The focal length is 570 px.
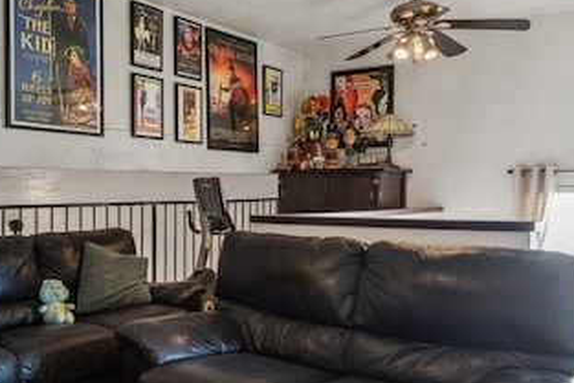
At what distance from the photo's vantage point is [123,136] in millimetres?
4423

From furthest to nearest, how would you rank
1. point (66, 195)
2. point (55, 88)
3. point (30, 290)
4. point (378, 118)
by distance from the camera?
1. point (378, 118)
2. point (66, 195)
3. point (55, 88)
4. point (30, 290)

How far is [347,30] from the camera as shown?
5708 mm

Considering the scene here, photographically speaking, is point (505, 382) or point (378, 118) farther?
point (378, 118)

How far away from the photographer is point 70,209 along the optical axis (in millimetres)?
4619

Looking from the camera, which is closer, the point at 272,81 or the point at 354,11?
the point at 354,11

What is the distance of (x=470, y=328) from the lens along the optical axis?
2.39m

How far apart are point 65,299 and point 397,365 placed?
1935mm

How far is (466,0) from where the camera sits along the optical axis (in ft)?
15.9

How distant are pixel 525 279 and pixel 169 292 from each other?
7.20ft

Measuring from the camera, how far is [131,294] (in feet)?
11.6

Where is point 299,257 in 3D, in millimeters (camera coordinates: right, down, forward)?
(49, 320, 2792)

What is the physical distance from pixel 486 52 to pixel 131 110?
3.38 metres

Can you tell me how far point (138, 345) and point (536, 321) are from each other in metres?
1.60

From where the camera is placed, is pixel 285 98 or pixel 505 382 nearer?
pixel 505 382

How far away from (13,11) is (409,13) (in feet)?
8.73

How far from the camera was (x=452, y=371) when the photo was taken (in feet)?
7.77

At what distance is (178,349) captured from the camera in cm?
250

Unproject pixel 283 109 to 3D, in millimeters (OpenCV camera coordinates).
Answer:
(-70, -940, 6493)

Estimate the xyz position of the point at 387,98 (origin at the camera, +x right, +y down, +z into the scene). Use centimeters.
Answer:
(102, -98, 613)

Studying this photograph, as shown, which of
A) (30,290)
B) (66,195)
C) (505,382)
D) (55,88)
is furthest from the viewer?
(66,195)

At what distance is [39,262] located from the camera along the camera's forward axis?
3.29 m

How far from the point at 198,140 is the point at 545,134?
308 cm
